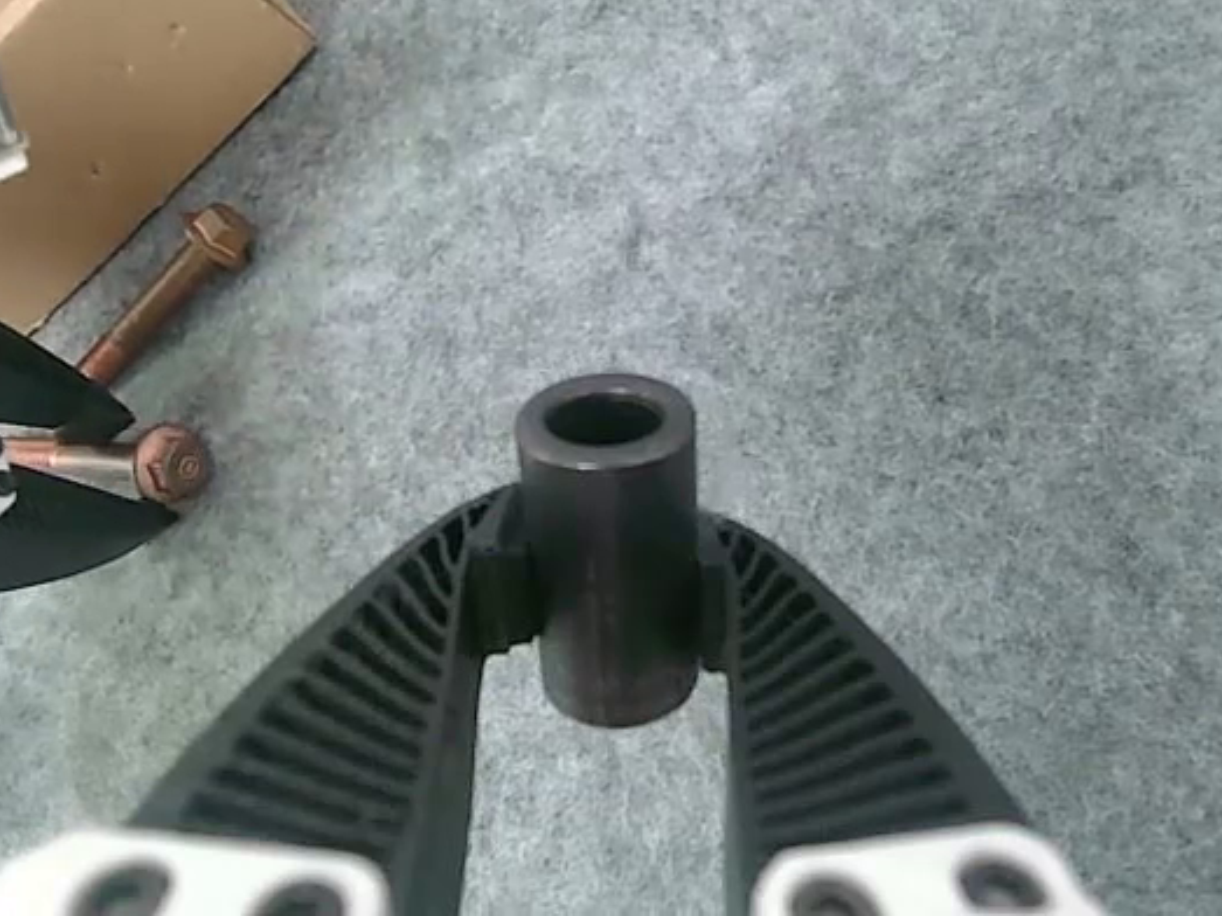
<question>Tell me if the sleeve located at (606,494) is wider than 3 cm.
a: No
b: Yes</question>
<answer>a</answer>
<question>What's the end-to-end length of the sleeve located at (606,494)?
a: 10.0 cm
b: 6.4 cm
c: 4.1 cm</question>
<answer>c</answer>
